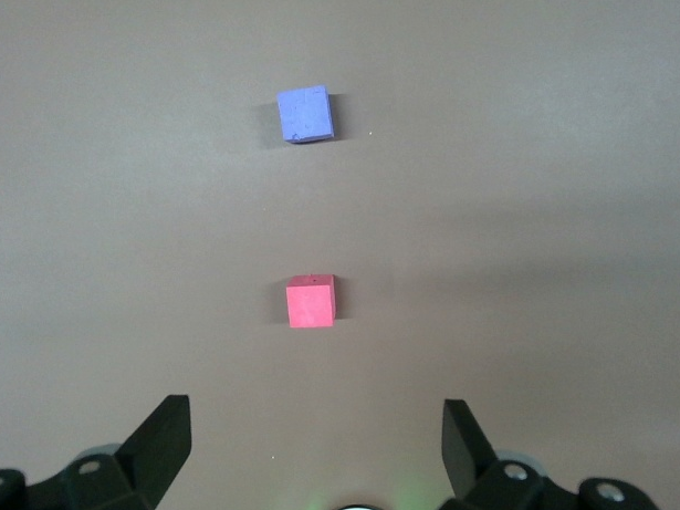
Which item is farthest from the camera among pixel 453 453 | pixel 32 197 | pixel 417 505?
pixel 417 505

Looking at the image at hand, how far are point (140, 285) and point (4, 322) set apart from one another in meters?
0.232

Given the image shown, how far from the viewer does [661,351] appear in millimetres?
629

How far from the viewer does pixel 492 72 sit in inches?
22.34

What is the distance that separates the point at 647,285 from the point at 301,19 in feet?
2.010

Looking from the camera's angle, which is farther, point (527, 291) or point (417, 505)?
point (417, 505)

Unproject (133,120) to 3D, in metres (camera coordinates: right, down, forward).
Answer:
(-0.289, -0.189, 0.601)

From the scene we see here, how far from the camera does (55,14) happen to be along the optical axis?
57.8 centimetres

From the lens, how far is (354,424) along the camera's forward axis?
0.675 m

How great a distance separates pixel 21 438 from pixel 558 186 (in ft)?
3.059

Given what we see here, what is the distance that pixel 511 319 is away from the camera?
2.070 feet

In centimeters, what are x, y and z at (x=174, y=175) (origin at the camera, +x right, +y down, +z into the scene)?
(-23.6, -11.3, 61.3)

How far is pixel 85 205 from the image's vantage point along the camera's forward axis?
2.056 ft

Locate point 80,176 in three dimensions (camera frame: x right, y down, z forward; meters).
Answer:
(-0.375, -0.113, 0.619)

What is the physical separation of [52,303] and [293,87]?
492mm

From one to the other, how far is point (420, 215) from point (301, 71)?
0.255 m

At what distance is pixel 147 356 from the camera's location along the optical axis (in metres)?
0.669

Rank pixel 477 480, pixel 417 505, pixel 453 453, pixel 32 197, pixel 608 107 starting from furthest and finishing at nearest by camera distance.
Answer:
pixel 417 505 → pixel 32 197 → pixel 608 107 → pixel 453 453 → pixel 477 480

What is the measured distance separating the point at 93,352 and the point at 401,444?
510 mm

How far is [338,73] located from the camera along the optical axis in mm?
577

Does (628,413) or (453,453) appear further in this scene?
(628,413)

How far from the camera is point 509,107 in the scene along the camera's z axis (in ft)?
1.886

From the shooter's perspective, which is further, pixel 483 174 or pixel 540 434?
pixel 540 434
